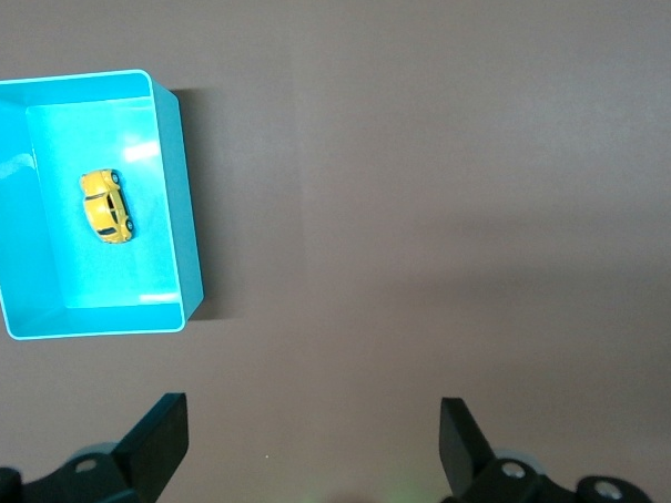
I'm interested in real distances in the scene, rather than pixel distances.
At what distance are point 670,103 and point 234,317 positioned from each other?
2.230 feet

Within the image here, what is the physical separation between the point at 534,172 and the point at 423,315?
0.26 m

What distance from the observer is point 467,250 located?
2.032 ft

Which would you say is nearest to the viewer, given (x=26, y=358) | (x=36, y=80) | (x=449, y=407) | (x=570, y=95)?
(x=449, y=407)

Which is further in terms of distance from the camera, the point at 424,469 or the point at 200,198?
the point at 424,469

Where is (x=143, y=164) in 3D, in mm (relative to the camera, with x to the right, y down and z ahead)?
(-274, -124, 619)

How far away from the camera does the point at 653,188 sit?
59.2 centimetres

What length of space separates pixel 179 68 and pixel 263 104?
0.409 ft

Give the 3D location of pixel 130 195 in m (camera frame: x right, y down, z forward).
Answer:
(-0.298, -0.081, 0.628)

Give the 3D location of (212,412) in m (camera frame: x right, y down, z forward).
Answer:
(-0.198, 0.260, 0.686)

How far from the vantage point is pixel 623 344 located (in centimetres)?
63.5

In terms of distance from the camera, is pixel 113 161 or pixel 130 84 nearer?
pixel 130 84

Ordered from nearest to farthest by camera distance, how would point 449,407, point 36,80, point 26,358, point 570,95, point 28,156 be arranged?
point 449,407 → point 36,80 → point 570,95 → point 28,156 → point 26,358

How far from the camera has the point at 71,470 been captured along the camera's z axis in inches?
4.07

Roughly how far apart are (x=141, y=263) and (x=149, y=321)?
0.10m

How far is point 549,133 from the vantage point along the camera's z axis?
1.918 ft

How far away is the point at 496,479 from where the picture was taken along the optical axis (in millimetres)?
101

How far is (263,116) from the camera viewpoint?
0.60 metres

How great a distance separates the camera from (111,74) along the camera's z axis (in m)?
0.50

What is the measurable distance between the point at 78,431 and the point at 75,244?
31.4 cm

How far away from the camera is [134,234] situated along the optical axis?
639 millimetres

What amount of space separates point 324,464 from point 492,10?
0.71 meters

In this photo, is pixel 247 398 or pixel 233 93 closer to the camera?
pixel 233 93
